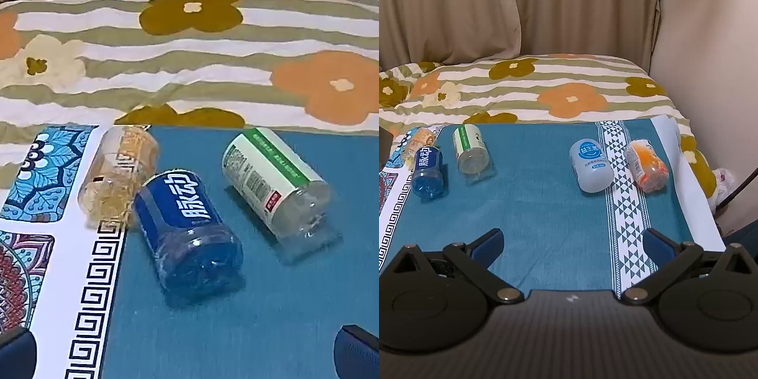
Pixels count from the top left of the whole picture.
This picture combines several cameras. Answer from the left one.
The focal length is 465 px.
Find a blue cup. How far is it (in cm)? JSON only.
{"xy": [188, 234], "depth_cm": 33.0}
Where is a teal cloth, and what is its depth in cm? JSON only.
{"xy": [287, 324], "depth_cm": 34.5}
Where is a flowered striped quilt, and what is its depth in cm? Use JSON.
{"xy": [194, 56], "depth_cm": 97.8}
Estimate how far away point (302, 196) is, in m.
0.359
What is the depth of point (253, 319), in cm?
34.8
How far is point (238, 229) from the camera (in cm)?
41.0
